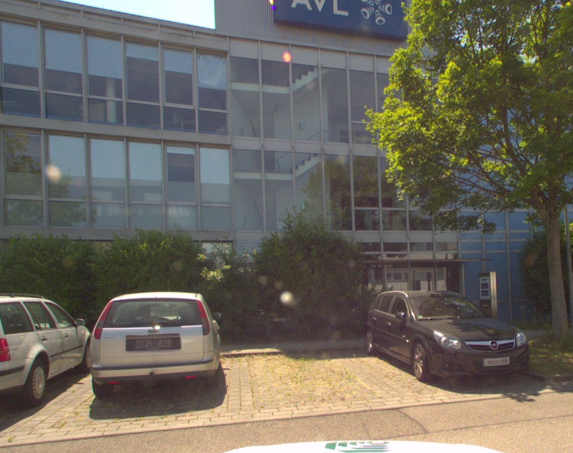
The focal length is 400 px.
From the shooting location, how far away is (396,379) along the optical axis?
626 cm

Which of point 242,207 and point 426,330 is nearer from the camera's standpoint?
point 426,330

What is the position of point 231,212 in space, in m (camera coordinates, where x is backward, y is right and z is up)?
(-16.13, -2.02, 0.46)

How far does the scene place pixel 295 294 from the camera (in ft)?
38.2

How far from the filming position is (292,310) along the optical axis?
11832mm

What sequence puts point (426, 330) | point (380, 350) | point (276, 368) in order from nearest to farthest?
point (426, 330), point (276, 368), point (380, 350)

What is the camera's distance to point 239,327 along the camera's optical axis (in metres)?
11.1

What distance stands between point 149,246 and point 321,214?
27.8 feet

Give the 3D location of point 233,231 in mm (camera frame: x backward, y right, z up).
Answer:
(-15843, -1900, -251)

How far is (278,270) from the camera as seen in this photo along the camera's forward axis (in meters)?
11.8

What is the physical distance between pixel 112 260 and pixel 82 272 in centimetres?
123

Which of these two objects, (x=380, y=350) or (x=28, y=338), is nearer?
(x=28, y=338)

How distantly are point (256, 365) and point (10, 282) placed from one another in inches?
278

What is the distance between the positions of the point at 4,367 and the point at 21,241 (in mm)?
7913

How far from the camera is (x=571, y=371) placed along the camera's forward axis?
5.59 meters

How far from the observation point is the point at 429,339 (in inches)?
228

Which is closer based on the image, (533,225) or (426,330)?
(426,330)

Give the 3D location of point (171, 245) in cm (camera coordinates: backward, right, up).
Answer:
(-1153, -304, -56)

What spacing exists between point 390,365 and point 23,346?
580 cm

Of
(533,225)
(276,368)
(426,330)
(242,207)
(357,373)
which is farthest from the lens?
(242,207)

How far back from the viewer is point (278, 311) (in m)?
11.8

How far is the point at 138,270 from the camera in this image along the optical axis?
11.1 metres

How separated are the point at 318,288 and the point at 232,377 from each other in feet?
17.0
